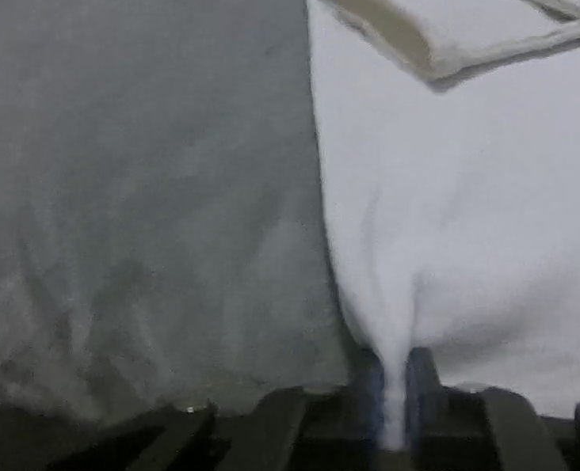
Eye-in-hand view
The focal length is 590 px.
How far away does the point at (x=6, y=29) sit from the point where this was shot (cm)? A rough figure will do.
22

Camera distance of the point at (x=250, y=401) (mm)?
146

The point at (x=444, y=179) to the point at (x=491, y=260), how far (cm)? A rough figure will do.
4

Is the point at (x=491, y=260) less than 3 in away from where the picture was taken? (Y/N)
N

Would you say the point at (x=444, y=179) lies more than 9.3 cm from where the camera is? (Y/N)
Y

